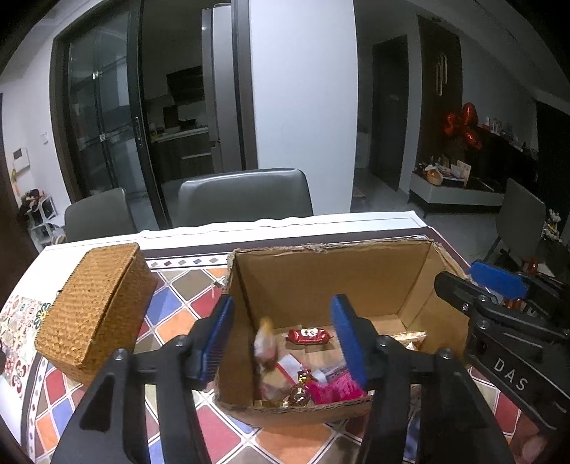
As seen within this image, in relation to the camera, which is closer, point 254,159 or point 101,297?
point 101,297

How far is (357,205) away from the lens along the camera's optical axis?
1747 mm

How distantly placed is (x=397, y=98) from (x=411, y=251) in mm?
2907

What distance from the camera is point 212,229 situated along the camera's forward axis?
534mm

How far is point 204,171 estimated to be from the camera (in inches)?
120.10

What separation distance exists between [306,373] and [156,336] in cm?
23.7

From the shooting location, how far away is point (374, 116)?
2835 mm

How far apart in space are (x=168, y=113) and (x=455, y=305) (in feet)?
12.785

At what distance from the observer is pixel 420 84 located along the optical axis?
1606 mm

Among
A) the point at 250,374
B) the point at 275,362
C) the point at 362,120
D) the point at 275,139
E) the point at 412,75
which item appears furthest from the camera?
the point at 362,120

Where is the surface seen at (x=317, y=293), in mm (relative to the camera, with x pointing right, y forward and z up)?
(38, 246, -71)

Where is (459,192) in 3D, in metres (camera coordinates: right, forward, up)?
(1.899, 1.816, 0.458)

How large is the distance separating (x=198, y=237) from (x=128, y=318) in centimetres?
28.0

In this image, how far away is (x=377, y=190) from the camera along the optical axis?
2586mm

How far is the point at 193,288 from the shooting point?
0.368 meters

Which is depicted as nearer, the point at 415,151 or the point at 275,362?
the point at 275,362

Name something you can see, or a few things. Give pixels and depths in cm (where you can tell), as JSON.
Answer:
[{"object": "closed wicker box", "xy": [96, 307]}, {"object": "open cardboard box", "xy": [321, 271], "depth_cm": 22.7}, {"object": "red candy", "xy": [309, 335], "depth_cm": 24.7}, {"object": "blurred foil-wrapped candy", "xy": [266, 345], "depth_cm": 23.3}]

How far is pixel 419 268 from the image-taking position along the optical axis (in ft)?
0.780
